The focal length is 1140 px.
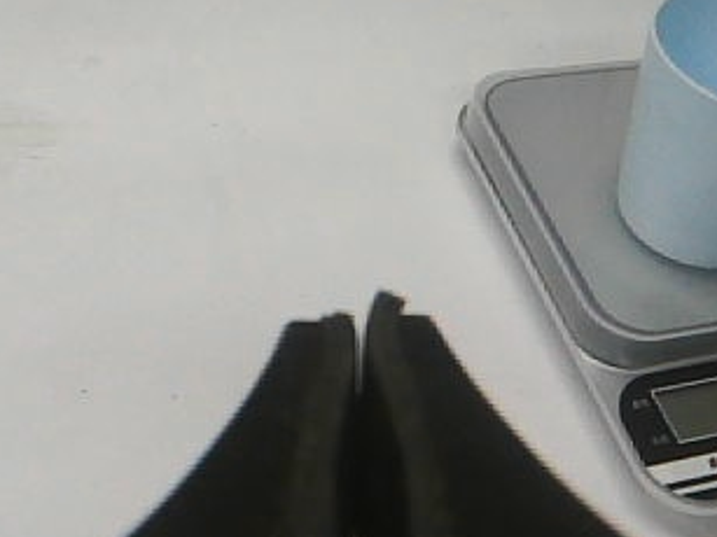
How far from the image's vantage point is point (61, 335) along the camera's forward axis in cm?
41.4

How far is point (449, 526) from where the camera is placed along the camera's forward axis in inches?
3.11

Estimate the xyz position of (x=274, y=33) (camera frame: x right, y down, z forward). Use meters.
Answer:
(-0.041, -0.114, 0.547)

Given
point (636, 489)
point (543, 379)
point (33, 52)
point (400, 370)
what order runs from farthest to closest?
point (33, 52) > point (543, 379) > point (636, 489) > point (400, 370)

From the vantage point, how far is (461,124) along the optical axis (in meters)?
0.492

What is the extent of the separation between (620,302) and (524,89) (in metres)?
0.116

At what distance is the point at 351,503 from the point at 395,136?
0.409m

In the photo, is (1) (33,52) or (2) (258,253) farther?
(1) (33,52)

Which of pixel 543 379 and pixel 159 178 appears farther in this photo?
pixel 159 178

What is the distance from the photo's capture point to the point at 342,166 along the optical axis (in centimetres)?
49.0

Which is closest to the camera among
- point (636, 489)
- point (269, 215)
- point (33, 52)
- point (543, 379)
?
point (636, 489)

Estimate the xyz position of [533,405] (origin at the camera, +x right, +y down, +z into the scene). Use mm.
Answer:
(62, 48, 416)

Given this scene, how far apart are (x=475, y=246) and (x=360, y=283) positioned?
5.3cm

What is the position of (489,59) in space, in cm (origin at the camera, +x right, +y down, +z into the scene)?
(6.4, -10.2, 55.2)

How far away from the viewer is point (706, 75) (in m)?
0.415

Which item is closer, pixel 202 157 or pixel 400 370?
pixel 400 370

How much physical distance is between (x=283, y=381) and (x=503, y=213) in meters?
0.357

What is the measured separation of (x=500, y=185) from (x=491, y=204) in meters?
0.011

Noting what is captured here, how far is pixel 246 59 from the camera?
53.1 cm

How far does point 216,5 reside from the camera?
55.8cm

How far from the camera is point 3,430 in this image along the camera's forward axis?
1.265 ft

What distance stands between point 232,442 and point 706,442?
0.322m

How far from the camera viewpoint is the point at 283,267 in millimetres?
447
